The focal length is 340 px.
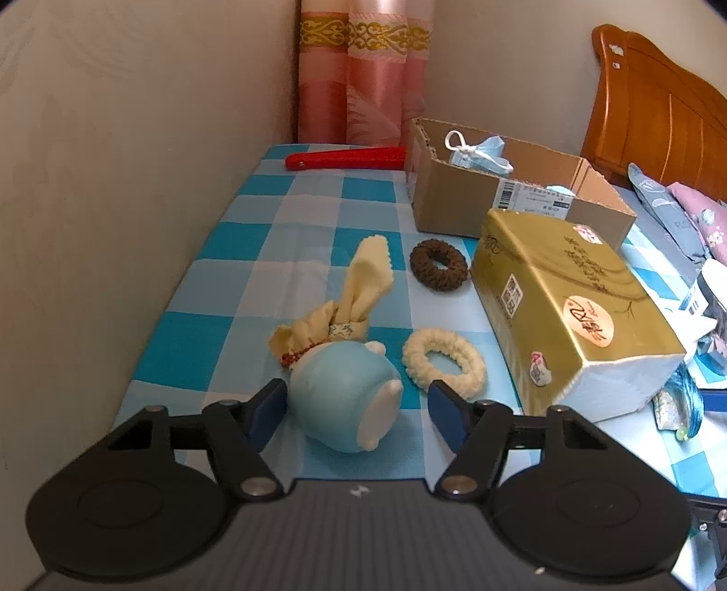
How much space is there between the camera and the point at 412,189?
12.79 inches

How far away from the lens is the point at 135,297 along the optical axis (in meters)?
0.167

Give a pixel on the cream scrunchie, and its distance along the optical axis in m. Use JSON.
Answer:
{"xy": [444, 358], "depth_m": 0.189}

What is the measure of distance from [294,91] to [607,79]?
3.331ft

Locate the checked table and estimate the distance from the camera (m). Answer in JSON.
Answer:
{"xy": [253, 254], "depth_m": 0.251}

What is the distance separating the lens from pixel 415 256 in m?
0.243

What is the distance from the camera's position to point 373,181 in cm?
36.9

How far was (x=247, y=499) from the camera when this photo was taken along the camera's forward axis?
0.179ft

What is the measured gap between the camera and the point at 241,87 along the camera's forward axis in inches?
11.42

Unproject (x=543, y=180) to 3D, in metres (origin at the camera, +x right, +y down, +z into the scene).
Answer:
(0.227, -0.146, 0.368)

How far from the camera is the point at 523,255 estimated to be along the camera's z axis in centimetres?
17.1

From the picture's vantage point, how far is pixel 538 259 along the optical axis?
167mm

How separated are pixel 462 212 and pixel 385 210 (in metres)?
0.078

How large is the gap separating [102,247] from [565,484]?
0.658 ft

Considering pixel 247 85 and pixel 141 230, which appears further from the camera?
pixel 247 85

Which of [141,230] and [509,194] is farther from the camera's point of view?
[509,194]

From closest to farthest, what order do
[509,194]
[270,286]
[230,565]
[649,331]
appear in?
[230,565]
[649,331]
[270,286]
[509,194]

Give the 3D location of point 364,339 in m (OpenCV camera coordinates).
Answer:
(0.000, 0.024, 0.181)

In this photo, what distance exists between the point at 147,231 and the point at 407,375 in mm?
176
